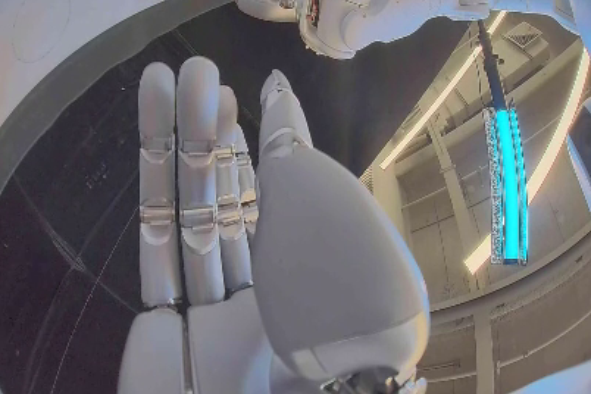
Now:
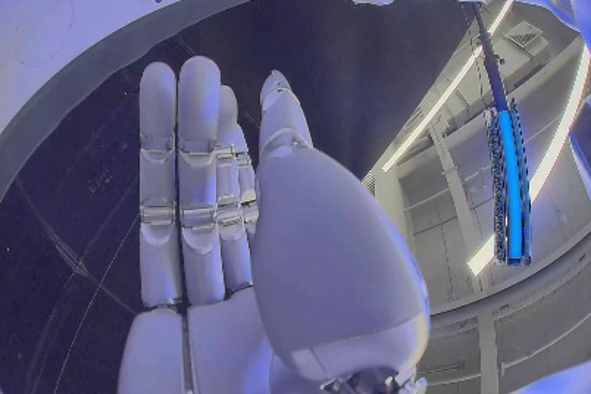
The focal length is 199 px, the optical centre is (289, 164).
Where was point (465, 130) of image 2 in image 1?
[463, 128]
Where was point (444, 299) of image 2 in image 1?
[441, 297]
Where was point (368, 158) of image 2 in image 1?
[366, 155]
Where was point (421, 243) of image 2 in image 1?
[418, 241]
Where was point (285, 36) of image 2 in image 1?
[284, 32]
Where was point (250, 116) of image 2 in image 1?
[248, 112]
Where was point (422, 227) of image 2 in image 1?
[419, 225]
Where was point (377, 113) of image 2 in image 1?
[375, 111]
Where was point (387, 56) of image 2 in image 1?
[386, 54]
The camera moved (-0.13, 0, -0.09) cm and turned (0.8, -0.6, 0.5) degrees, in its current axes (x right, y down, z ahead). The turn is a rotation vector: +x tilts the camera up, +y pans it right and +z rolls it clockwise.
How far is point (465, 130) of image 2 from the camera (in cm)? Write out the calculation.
Match in image 1: (463, 128)
Lens distortion: too large to triangulate
Estimated depth ≈ 224.6 cm
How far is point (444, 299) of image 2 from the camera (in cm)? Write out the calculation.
Match in image 1: (441, 297)
Lens distortion: too large to triangulate
Estimated depth ≈ 176.8 cm
